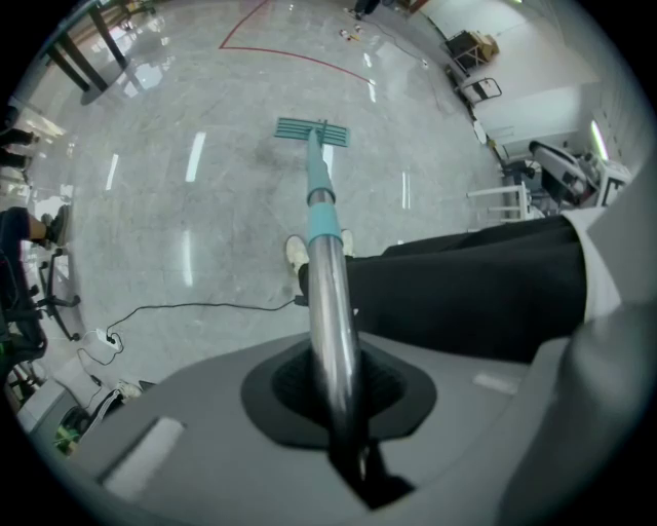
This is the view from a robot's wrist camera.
(1) How far does the camera sit from pixel x=280, y=334?
a: 0.24 meters
b: 0.13 meters
c: 0.78 meters
d: 0.43 meters
Solution: c
(2) please estimate depth for pixel x=433, y=153
a: 1.09 meters
b: 3.58 meters
c: 1.98 meters
d: 0.61 meters
Solution: a
(3) camera to pixel x=314, y=124 distance pls
a: 0.25 meters
b: 0.55 meters
Solution: b
(4) Give me the depth of pixel x=446, y=207.
a: 4.99 meters
b: 1.21 meters
c: 10.16 meters
d: 2.45 meters
Solution: b
(5) Looking at this photo, what's the depth of pixel x=207, y=312?
a: 0.62 meters
b: 1.27 meters
Solution: a
(6) What depth does the camera see pixel x=348, y=359 at?
a: 0.09 meters
b: 0.06 meters
Solution: a
(7) Range to pixel x=295, y=233?
a: 2.69 meters
b: 1.42 meters
c: 0.75 meters
Solution: c
